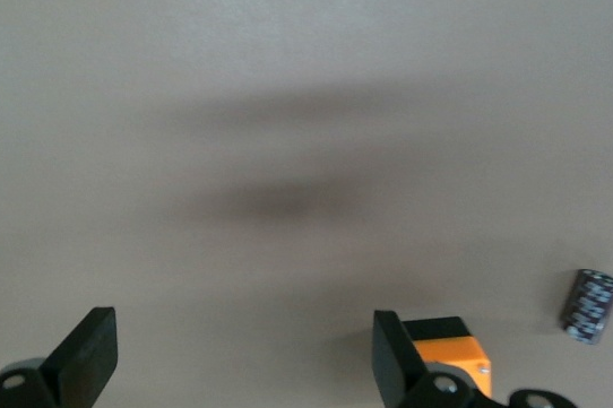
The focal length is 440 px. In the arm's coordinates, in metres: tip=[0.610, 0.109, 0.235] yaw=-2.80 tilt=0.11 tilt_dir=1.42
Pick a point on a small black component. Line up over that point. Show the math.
Small black component: at (589, 305)
Going straight down, the gripper lands at: (277, 171)
Offset right in the image ≈ 0.285 m
Offset up in the image ≈ -0.120 m
Image right, in the arm's axes = (cos(yaw), sin(yaw)) = (cos(-2.80), sin(-2.80)) = (-0.942, -0.335)
Image up, in the arm's axes = (-sin(yaw), cos(yaw)) = (0.335, -0.942)
Move = offset right × image right + offset up × image up = 0.285 × (-0.942, -0.335) + (-0.120) × (0.335, -0.942) = (-0.309, 0.018) m
New position = tip + move = (0.610, 0.109) + (-0.309, 0.018) = (0.301, 0.127) m
Distance to move = √((-0.309)² + 0.018²) = 0.310 m
Lined up before the move (within 0.02 m)? 0.310 ≥ 0.02, so no
